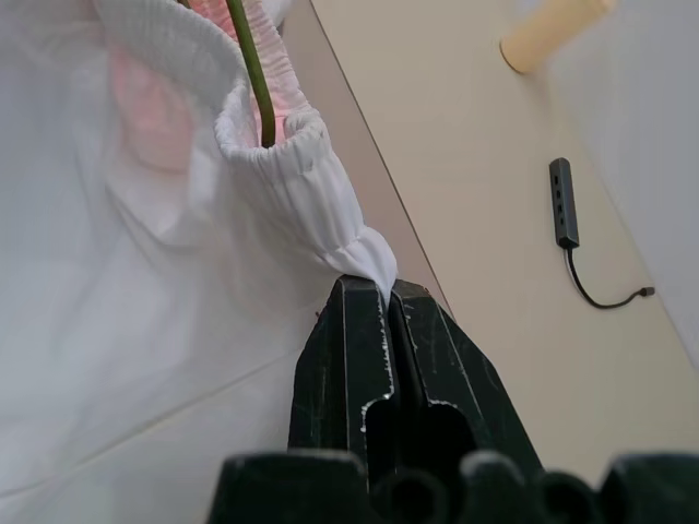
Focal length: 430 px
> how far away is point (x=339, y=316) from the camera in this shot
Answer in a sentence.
The z-distance from the camera to point (x=339, y=316) is 0.072 metres.
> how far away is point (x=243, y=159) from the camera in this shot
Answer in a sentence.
The z-distance from the camera to point (x=243, y=159) is 0.076 metres.
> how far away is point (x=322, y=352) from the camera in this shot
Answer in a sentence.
The z-distance from the camera to point (x=322, y=352) is 0.067 metres.
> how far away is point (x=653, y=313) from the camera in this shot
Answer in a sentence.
The z-distance from the camera to point (x=653, y=313) is 0.550 metres.
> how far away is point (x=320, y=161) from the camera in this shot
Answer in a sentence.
The z-distance from the camera to point (x=320, y=161) is 0.075 metres.
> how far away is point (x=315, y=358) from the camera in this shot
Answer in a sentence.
The z-distance from the camera to point (x=315, y=358) is 0.066 metres.
